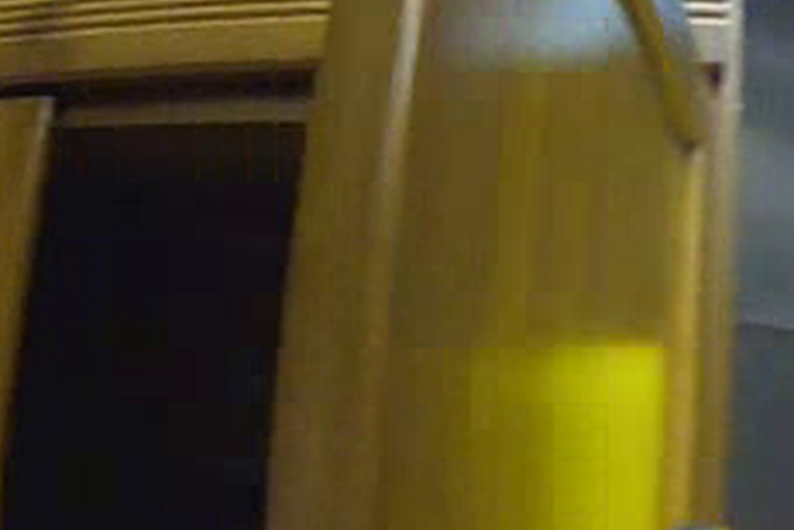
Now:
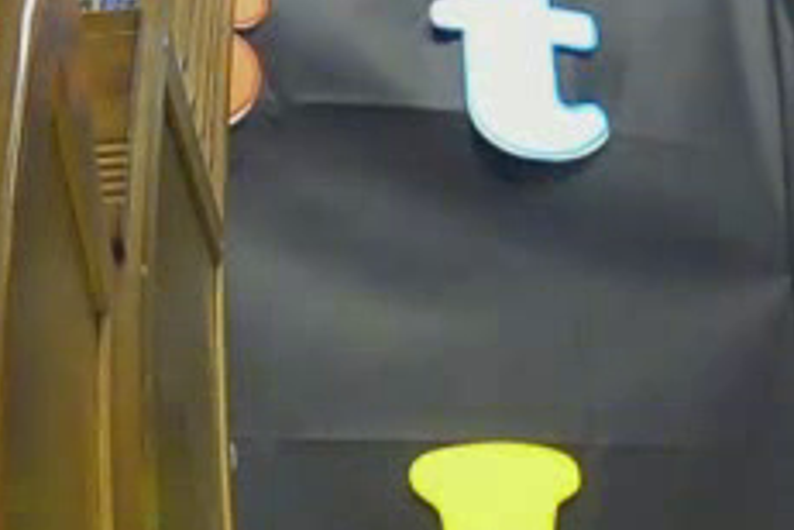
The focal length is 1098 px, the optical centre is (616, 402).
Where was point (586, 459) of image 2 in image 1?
out of view
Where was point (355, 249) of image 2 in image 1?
out of view
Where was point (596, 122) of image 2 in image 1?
out of view
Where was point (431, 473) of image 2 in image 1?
out of view
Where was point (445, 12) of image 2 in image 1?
out of view
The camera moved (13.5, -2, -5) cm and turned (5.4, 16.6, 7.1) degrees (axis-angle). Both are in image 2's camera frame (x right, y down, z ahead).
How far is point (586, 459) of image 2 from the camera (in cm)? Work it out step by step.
Same point in image 1: out of view, so can't triangulate
Depth by eye ≈ 114.9 cm
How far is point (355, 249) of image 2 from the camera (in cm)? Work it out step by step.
Same point in image 1: out of view, so can't triangulate
Depth by eye ≈ 114.0 cm
